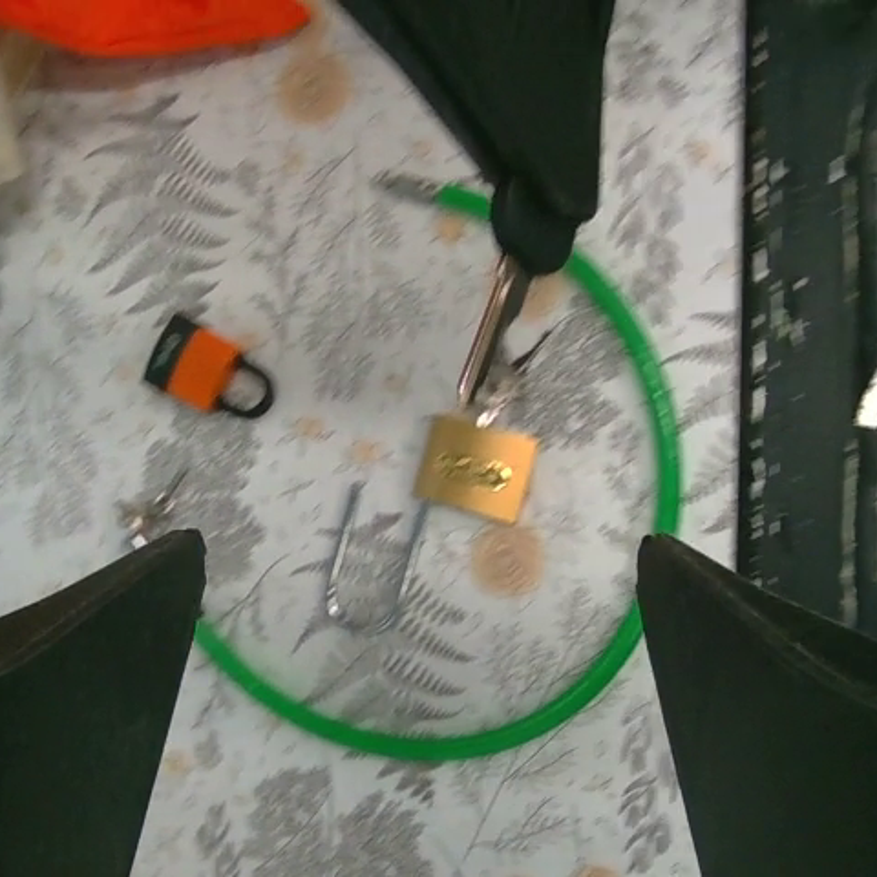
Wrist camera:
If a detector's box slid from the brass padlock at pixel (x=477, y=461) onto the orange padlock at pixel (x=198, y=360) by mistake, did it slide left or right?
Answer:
left
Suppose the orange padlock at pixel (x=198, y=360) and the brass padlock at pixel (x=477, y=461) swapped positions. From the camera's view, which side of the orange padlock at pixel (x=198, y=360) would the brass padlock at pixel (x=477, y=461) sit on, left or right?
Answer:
left
